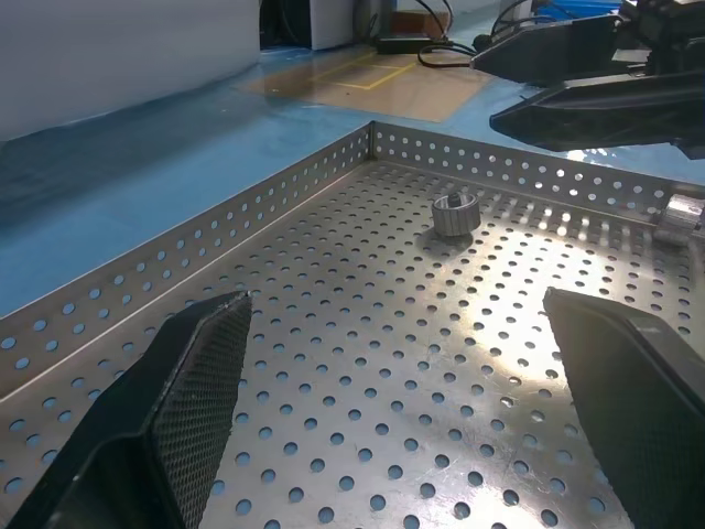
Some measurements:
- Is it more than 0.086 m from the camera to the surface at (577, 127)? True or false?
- True
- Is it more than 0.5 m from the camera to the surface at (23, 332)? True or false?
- False
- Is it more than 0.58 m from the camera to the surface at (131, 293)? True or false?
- False
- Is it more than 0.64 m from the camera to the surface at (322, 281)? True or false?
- False
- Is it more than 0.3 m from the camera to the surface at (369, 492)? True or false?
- False
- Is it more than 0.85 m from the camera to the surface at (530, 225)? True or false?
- False
